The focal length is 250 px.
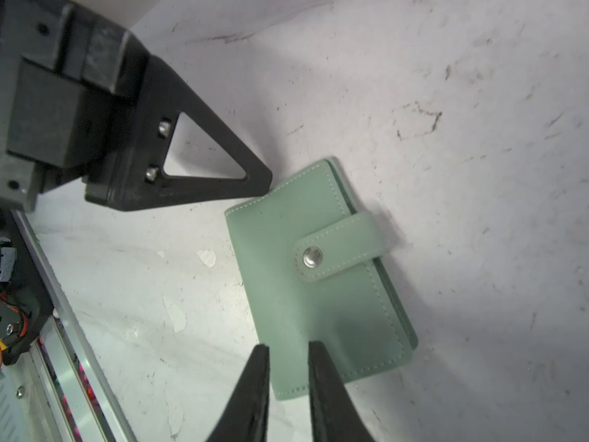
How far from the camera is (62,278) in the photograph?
9.25 inches

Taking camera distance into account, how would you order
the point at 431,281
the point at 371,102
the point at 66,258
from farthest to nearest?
the point at 66,258 > the point at 371,102 > the point at 431,281

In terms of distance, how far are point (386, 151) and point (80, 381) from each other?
29.3cm

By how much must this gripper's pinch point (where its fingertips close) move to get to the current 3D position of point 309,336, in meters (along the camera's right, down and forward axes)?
(0.011, 0.007, 0.036)

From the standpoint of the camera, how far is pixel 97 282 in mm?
215

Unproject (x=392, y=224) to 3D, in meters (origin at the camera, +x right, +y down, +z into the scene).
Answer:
(0.053, 0.002, 0.136)

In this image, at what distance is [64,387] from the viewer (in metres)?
0.210

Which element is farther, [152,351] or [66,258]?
[66,258]

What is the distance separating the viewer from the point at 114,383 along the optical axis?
0.615 ft

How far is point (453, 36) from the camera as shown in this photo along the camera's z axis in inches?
5.55

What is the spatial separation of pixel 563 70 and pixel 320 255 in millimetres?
141

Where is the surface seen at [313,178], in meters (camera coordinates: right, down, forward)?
(0.011, -0.024, 0.148)

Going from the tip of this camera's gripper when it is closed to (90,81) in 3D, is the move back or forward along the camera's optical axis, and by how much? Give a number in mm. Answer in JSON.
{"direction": "back", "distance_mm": 22}

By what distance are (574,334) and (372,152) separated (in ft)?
0.370

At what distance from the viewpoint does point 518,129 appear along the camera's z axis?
12.3 cm

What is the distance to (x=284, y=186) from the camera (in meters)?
0.155

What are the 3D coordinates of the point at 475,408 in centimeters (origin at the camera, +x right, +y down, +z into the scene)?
(7.9, 7.6, 11.2)

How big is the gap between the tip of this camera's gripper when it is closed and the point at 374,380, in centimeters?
5.9

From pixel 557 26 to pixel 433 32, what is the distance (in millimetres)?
54

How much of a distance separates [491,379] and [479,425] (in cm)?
1.9

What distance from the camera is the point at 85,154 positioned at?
0.275ft

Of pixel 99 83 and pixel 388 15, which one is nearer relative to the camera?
pixel 99 83

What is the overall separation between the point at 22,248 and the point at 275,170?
30.7cm

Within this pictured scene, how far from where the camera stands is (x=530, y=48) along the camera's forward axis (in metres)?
0.127

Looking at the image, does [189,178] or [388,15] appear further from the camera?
[388,15]

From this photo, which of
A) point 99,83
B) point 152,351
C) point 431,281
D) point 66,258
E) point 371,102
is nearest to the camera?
point 99,83

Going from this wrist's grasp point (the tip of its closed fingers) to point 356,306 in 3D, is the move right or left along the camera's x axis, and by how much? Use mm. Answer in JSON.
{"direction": "right", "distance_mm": 34}
